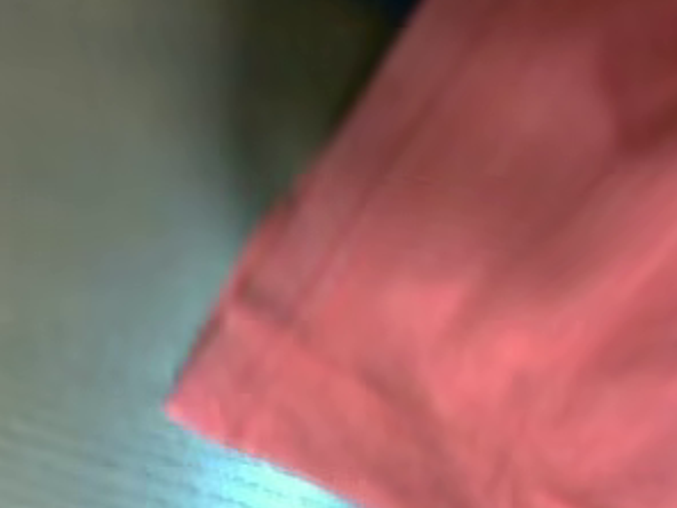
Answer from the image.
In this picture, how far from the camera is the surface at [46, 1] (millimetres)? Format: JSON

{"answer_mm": 174}

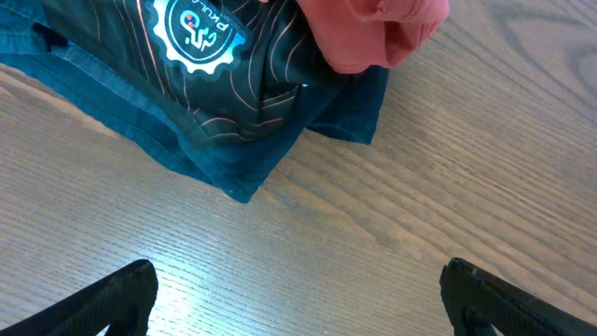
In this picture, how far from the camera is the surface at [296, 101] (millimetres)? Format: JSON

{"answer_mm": 207}

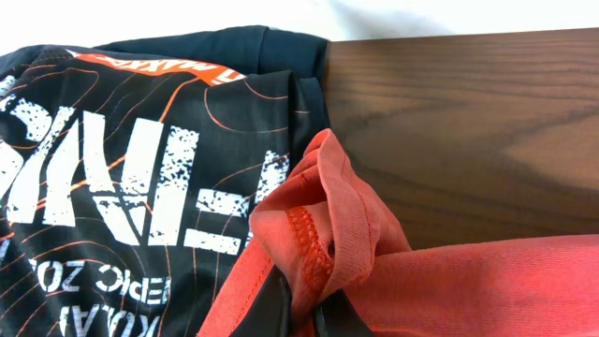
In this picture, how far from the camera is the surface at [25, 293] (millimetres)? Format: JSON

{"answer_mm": 124}

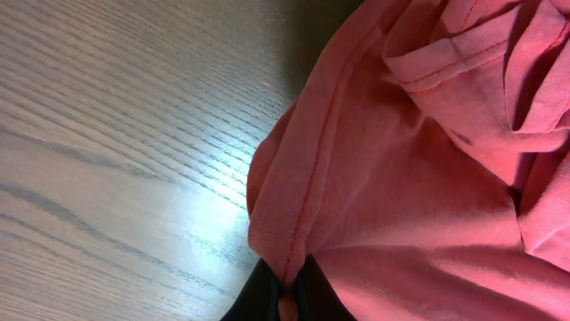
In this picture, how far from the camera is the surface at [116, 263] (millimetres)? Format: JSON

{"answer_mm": 217}

